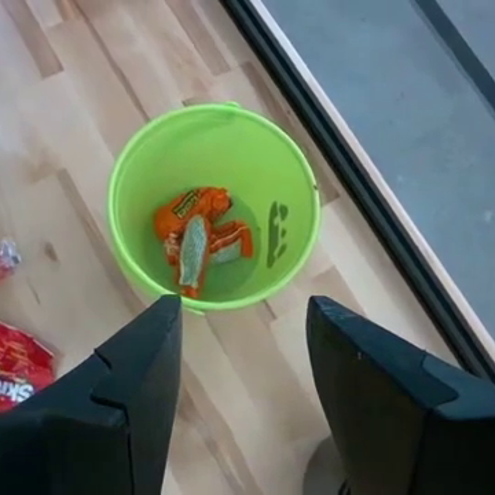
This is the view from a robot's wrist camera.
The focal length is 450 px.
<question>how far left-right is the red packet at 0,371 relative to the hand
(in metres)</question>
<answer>left by 0.187</answer>
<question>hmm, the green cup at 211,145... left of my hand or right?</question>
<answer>left</answer>
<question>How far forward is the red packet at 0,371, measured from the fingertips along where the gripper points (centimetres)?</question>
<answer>21.1</answer>
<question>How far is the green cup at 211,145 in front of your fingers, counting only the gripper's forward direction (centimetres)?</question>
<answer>27.2</answer>
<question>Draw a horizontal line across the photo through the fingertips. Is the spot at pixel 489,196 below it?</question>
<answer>no</answer>
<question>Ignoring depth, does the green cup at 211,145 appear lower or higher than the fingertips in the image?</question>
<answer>higher</answer>
